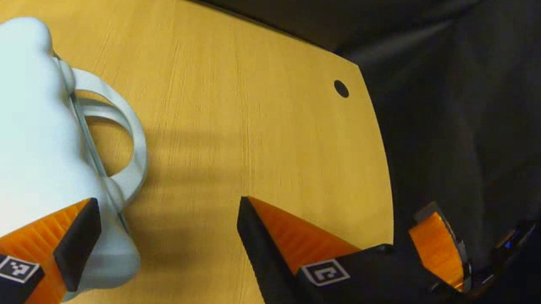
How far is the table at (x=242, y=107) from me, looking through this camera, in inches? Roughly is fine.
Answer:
Around 17 inches
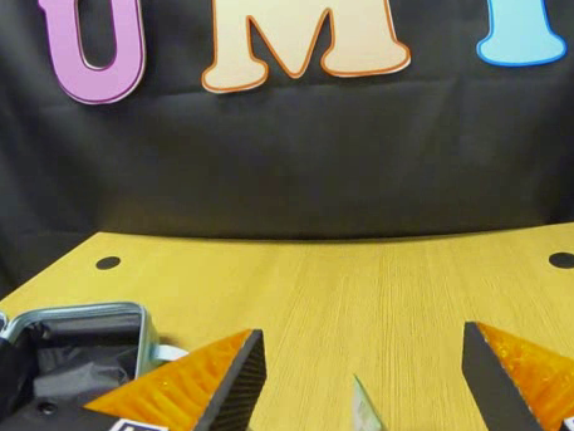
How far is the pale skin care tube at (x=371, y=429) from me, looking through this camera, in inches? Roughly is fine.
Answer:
Around 10 inches
